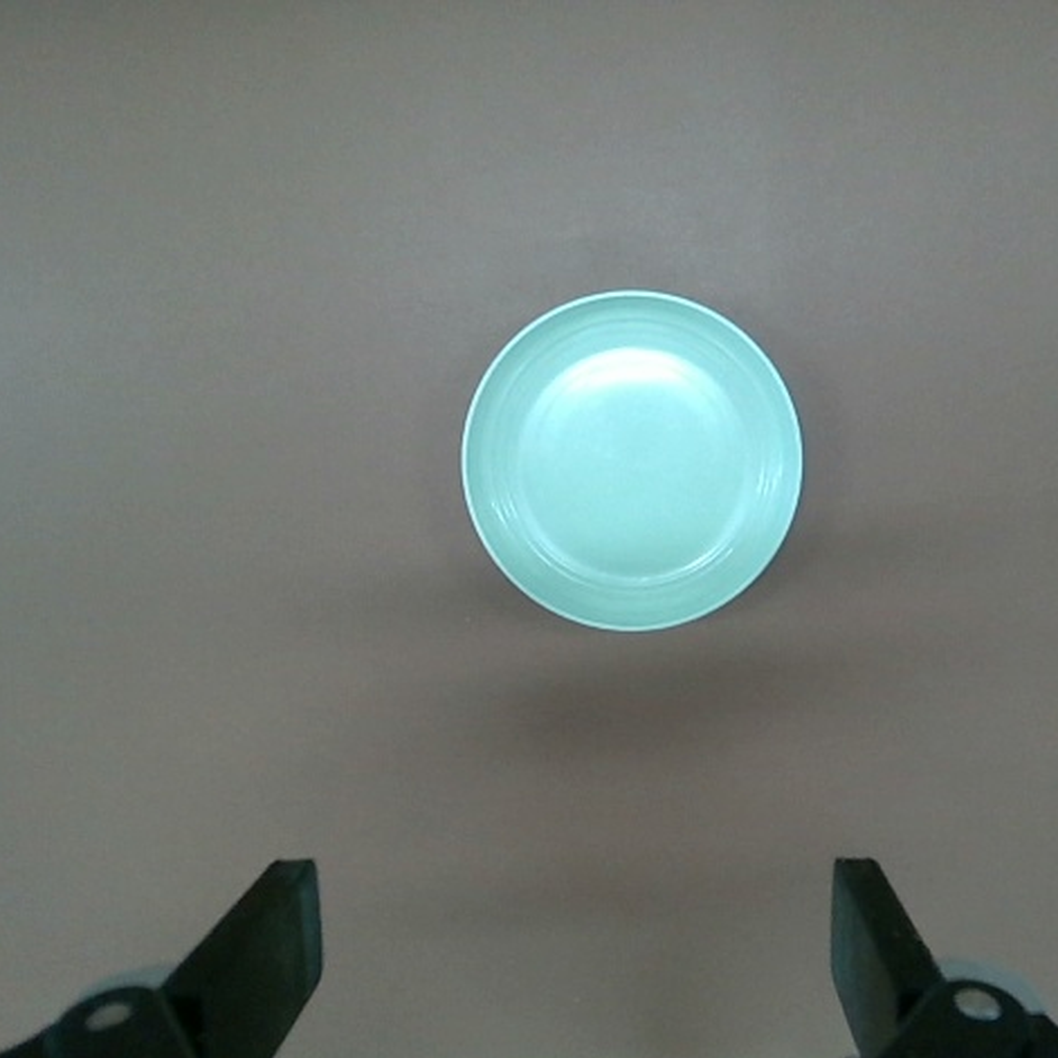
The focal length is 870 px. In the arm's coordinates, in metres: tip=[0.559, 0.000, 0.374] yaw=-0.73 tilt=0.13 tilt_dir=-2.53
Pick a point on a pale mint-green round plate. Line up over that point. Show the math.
Pale mint-green round plate: at (634, 436)
Where the gripper would land: (633, 522)
Offset right in the image ≈ 0.001 m
Offset up in the image ≈ 0.051 m
Image right, in the arm's axes = (cos(yaw), sin(yaw)) = (cos(-0.73), sin(-0.73)) = (0.745, -0.667)
Image up, in the arm's axes = (-sin(yaw), cos(yaw)) = (0.667, 0.745)
Move = offset right × image right + offset up × image up = 0.001 × (0.745, -0.667) + 0.051 × (0.667, 0.745) = (0.035, 0.037) m
Target = tip + move = (0.559, 0.000) + (0.035, 0.037) = (0.594, 0.037) m
Distance to move = √(0.035² + 0.037²) = 0.051 m
Lined up to begin with (within 0.02 m)? 0.051 ≥ 0.02, so no
